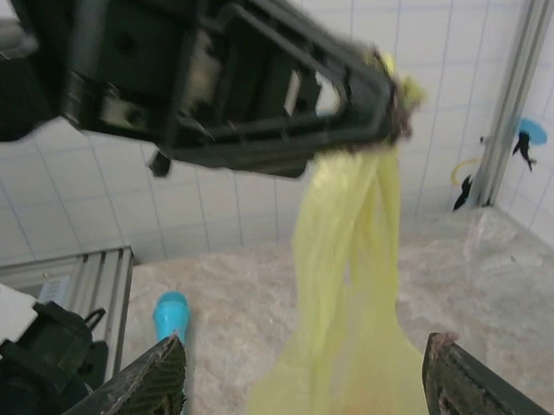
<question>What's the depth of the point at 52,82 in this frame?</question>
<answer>21.0 centimetres.</answer>
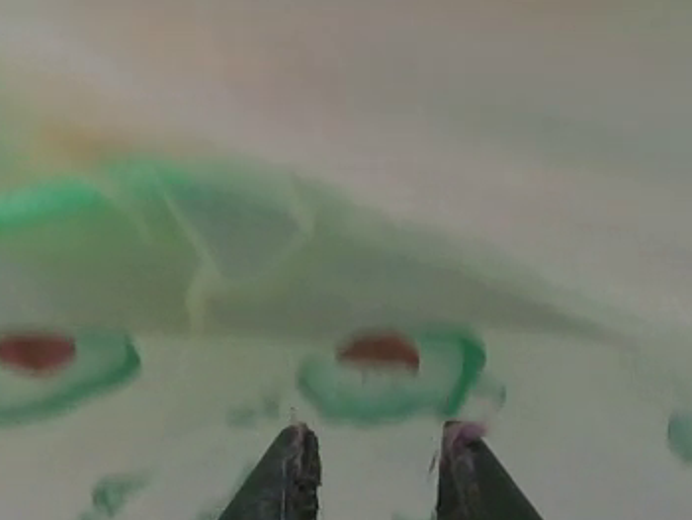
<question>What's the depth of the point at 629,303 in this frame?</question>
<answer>31.3 centimetres.</answer>
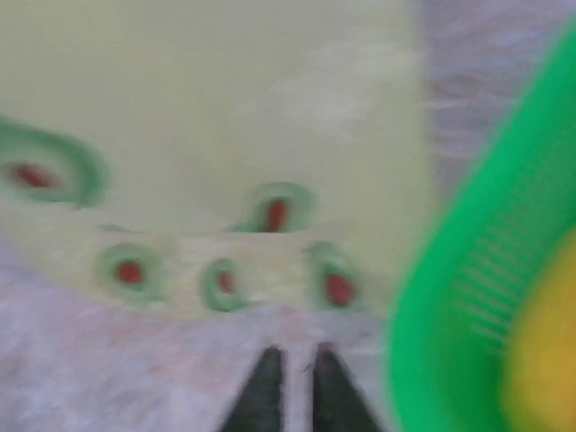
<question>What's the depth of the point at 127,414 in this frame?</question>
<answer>33.6 centimetres.</answer>
